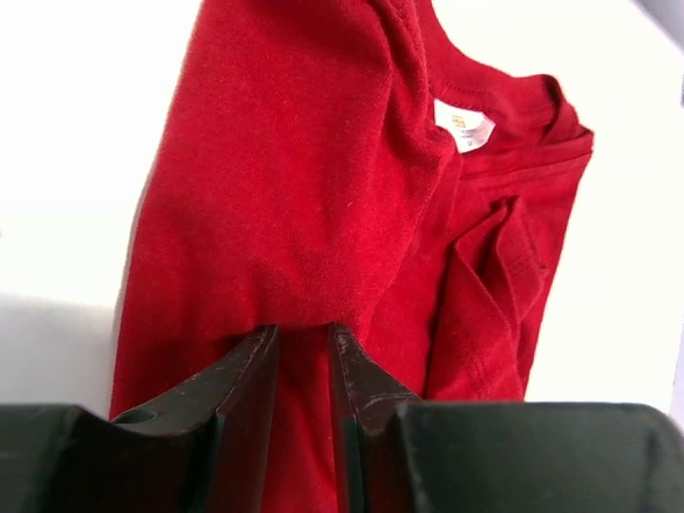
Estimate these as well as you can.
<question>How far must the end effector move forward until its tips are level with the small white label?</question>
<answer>0.097 metres</answer>
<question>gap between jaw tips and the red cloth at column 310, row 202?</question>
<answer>0.043 metres</answer>
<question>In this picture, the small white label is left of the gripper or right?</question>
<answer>Right</answer>
